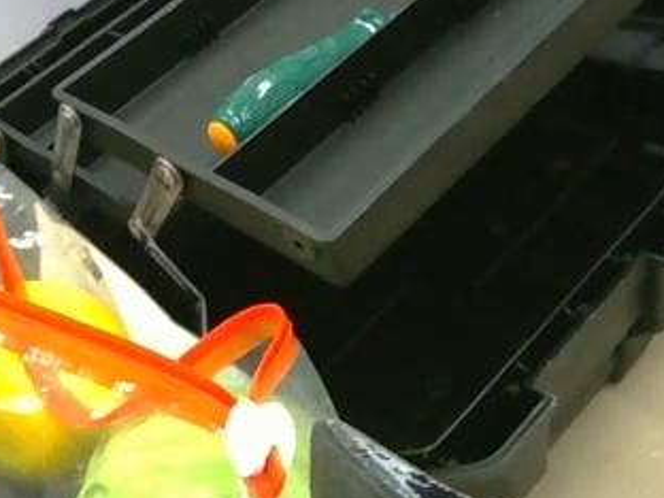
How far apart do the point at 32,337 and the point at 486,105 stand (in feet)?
0.567

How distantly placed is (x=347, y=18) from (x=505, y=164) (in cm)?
17.0

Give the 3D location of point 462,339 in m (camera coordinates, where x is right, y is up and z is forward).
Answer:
(0.056, -0.040, 0.442)

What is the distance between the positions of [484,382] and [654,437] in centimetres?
7.8

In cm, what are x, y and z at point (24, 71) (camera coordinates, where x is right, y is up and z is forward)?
(-20.9, 12.1, 59.8)

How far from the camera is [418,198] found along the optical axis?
0.307m

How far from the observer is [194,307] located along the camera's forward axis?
0.388 metres

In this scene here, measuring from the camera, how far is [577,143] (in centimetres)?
53.8

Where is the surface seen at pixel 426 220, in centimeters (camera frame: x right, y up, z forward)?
(4.7, 1.6, 50.6)

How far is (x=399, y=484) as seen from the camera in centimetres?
11.1

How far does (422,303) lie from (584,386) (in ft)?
0.286

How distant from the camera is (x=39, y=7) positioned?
73.4cm

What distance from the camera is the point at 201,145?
360 millimetres

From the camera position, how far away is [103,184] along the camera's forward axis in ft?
1.312

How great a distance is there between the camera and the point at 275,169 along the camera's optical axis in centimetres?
33.6

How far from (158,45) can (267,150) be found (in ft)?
0.312

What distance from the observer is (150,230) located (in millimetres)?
378

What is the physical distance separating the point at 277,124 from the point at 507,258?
194 mm
